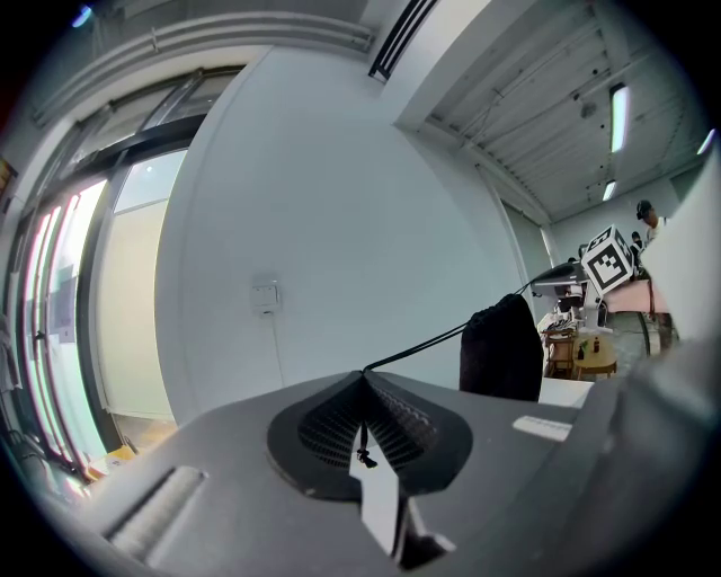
**From the camera's point of view, is point (404, 229) more than 40 centimetres away?**
yes

**how far apart point (404, 229) and point (471, 273)
Round it. Don't use digits.**
forty-nine centimetres

**Which is the more faraway one, point (471, 273) or point (234, 170)?**
point (471, 273)

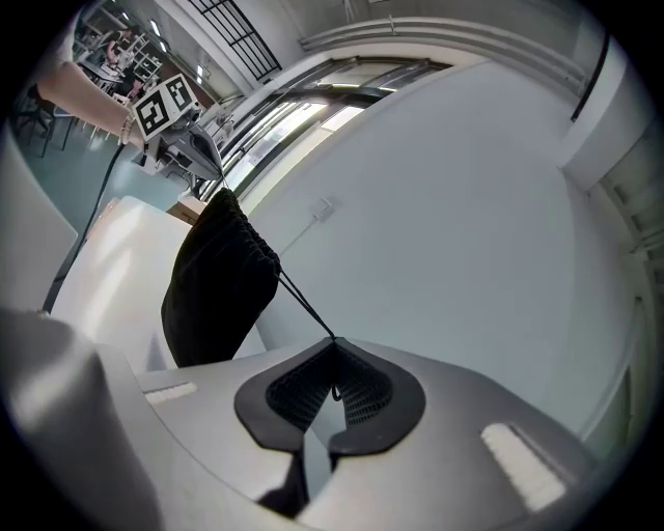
**From the camera's point of view, is point (412, 338) more than 30 centimetres away?**
yes

**how far apart point (244, 154) and point (444, 139)
Round it. Don't use digits.**
two hundred sixty-one centimetres

**Which is the more faraway one, point (240, 127) or point (244, 154)?**
point (240, 127)

